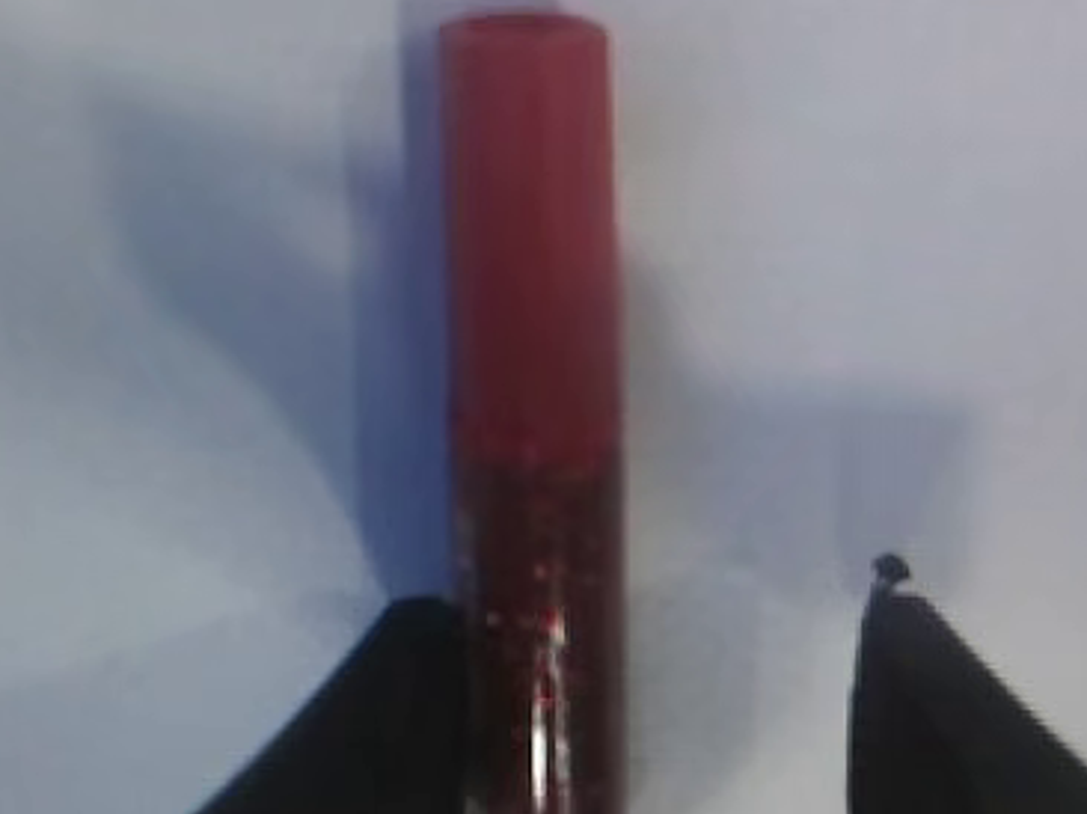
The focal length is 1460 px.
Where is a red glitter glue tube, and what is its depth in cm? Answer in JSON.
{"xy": [527, 72], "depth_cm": 10.1}
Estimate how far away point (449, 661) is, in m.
0.110
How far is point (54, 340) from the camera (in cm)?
11.2
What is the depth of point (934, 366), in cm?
12.4
